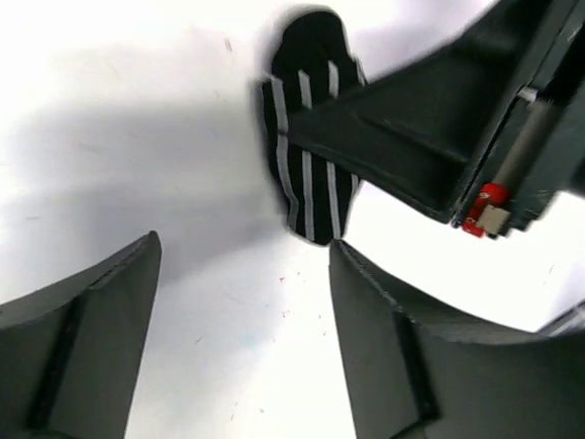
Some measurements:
Operator: Tell me whether the jaws would still fall short of the black argyle sock once pushed 3 cm along their axis.
Robot: yes
Operator: Is the black argyle sock on the left or right of the gripper as seen in the photo?
Robot: right
